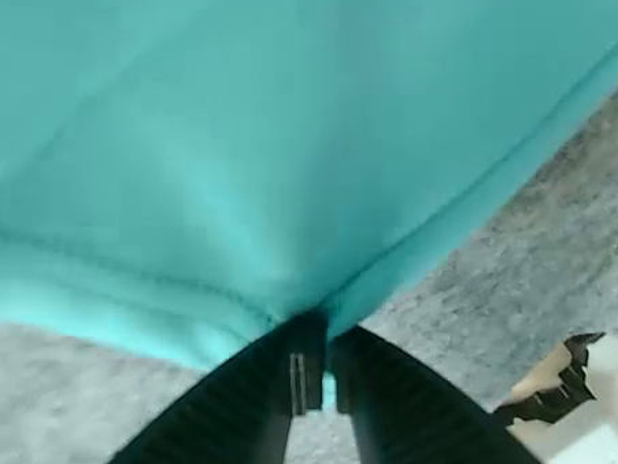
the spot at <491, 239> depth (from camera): 144 mm.
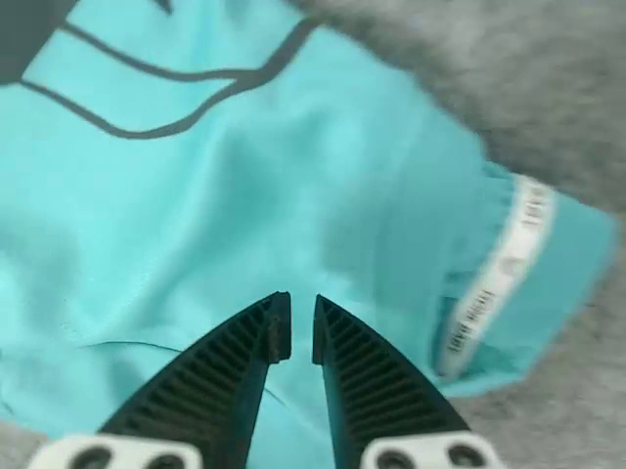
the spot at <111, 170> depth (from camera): 147 mm.
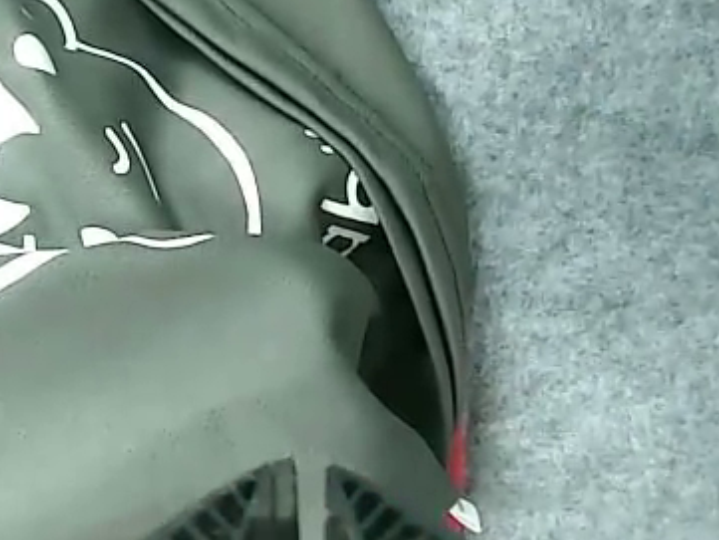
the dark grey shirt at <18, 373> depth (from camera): 174 mm.
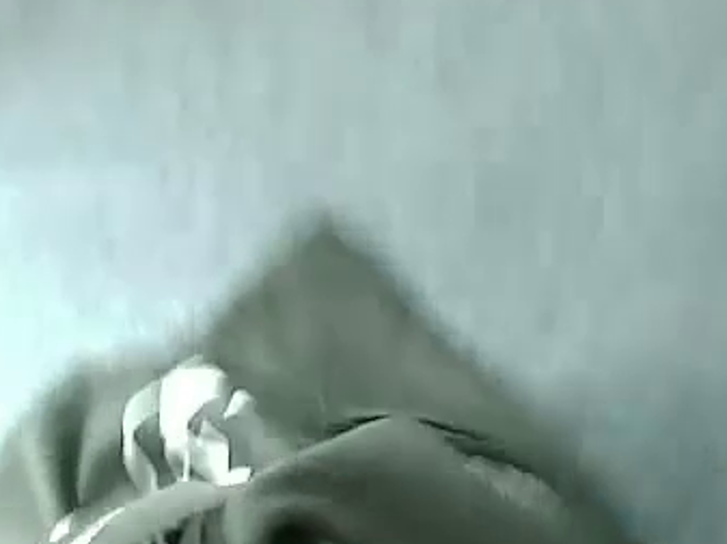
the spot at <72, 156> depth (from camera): 472 mm.
